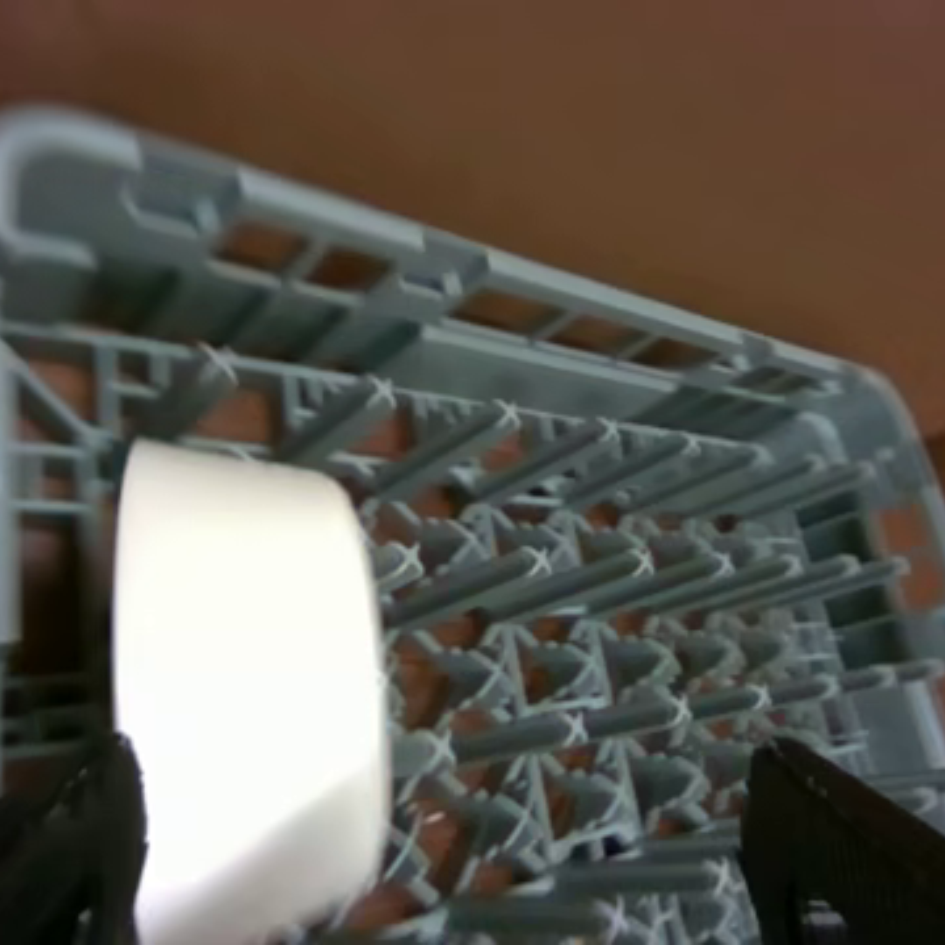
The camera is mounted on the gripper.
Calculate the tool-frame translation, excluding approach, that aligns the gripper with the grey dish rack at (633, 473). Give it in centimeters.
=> Go 8.8 cm right and 9.6 cm down.
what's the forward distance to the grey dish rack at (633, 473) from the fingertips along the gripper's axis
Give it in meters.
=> Roughly 0.288 m.
